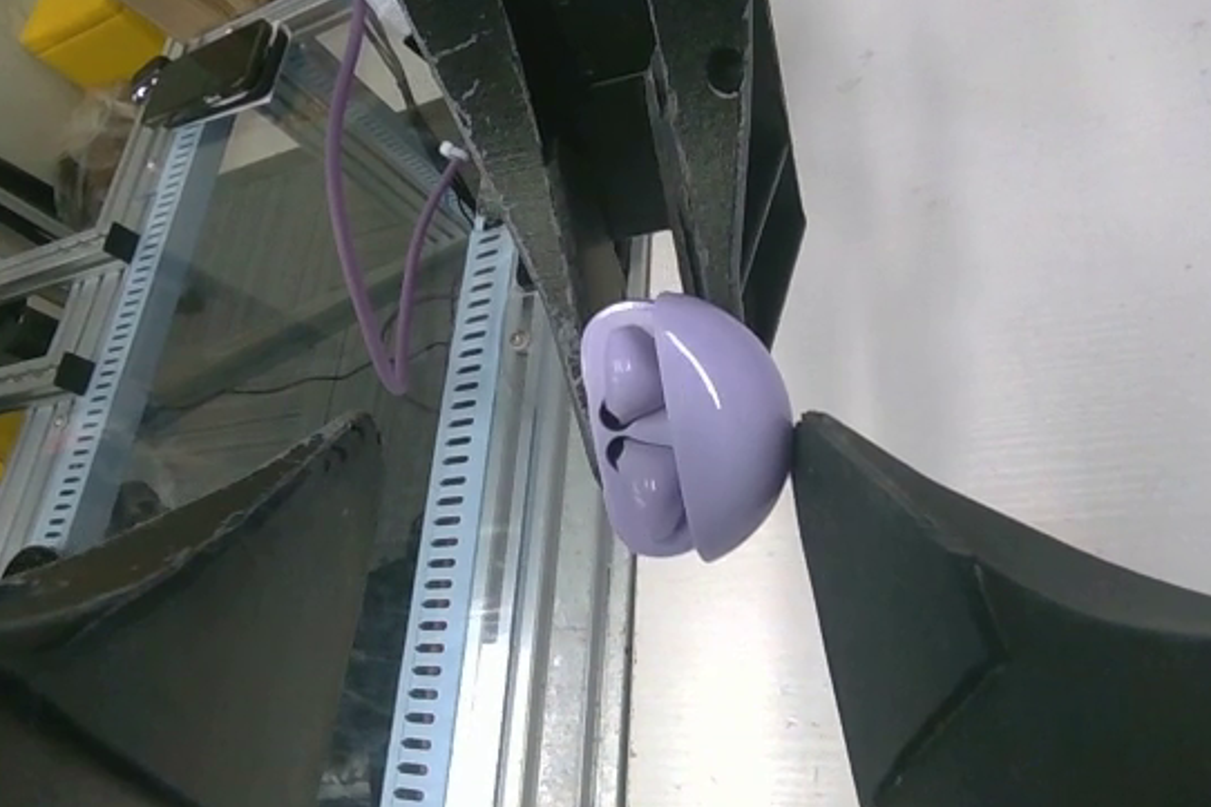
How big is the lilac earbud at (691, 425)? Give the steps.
True size ≈ 4.5 cm
Opposite edges: (672, 296), (712, 559)
Apparent size = √((712 - 672)² + (559 - 296)²) = 266 px
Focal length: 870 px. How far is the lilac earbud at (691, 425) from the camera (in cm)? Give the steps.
Distance = focal length · true size / apparent size = 870 · 4.5 / 266 = 14.7 cm
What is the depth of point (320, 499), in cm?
11.5
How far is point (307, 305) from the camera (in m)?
0.874
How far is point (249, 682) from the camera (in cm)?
9.2
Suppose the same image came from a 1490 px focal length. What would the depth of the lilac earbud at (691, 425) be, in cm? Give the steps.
Distance = focal length · true size / apparent size = 1490 · 4.5 / 266 = 25.2 cm
